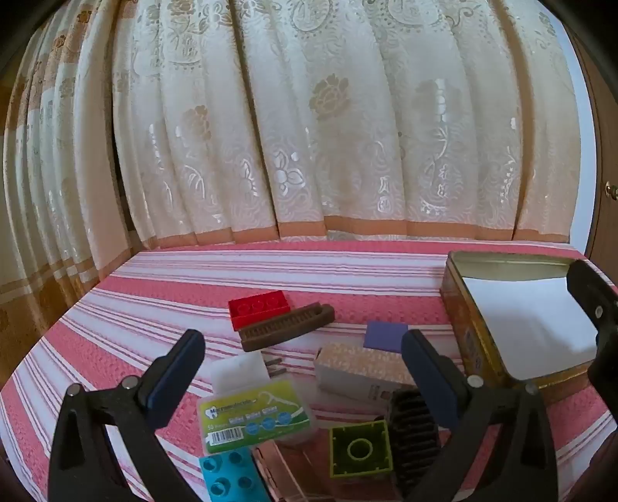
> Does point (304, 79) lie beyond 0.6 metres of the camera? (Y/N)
N.
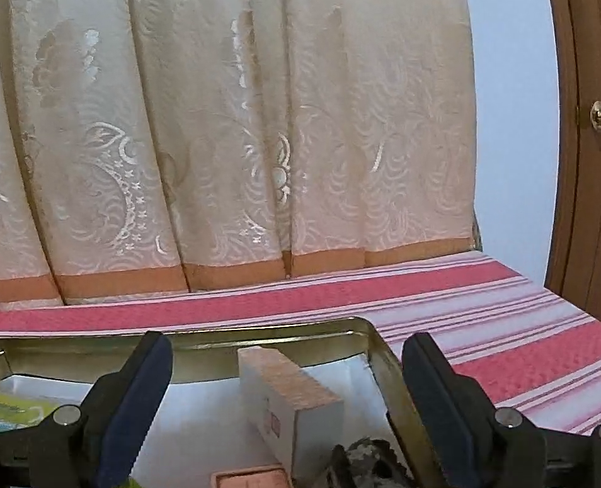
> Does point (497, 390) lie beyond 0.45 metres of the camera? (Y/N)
N.
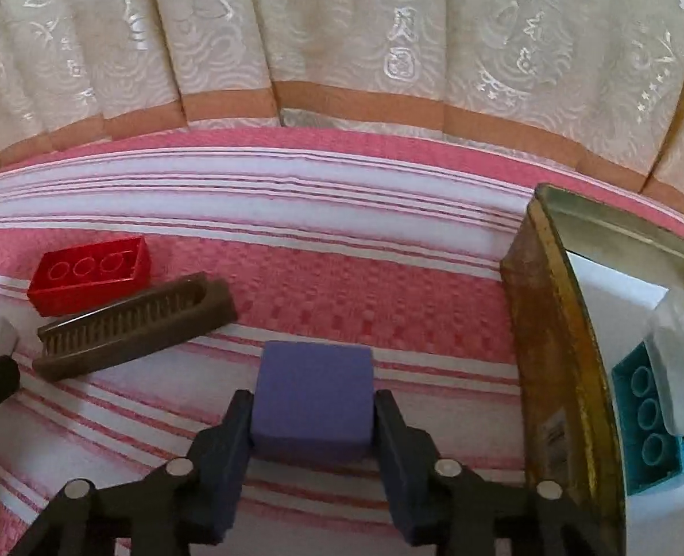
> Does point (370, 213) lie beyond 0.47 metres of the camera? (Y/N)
N.
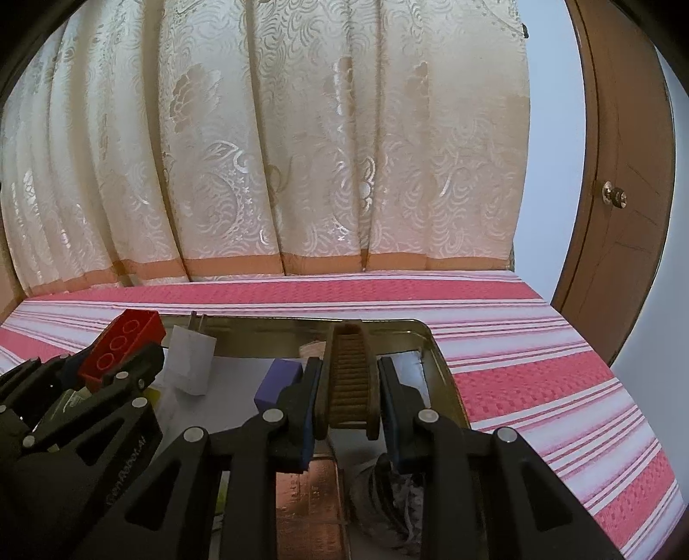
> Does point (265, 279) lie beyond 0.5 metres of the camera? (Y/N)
N.
